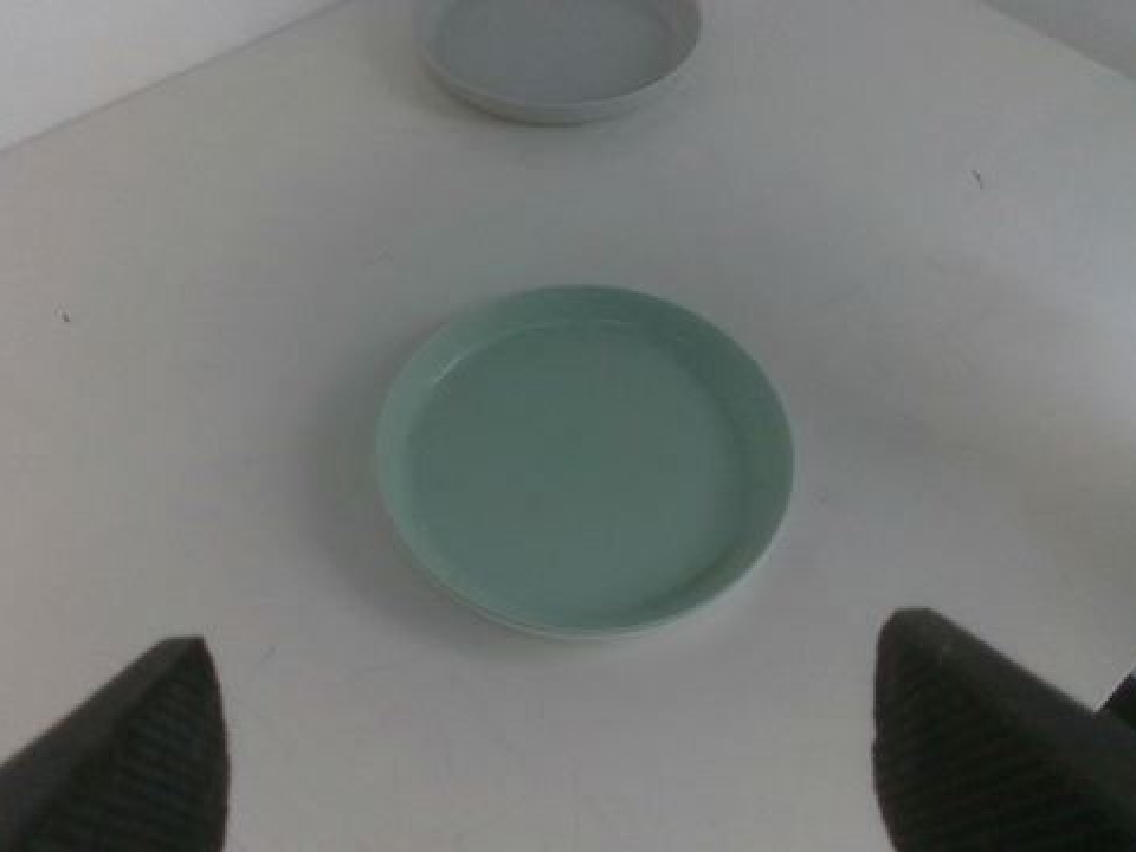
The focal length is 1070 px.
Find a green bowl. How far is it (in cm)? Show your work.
Position in the image: (583, 455)
Edge pixels: (397, 534), (771, 385)
Span in the image = sqrt((771 - 397)**2 + (534 - 385)**2) = 403 px
True span ~ 18.0 cm
Distance from the camera = focal length * true span / span in the image = 1070 * 18.0 / 403 = 47.8 cm
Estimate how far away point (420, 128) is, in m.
0.667
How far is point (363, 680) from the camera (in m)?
0.433
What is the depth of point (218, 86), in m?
0.689
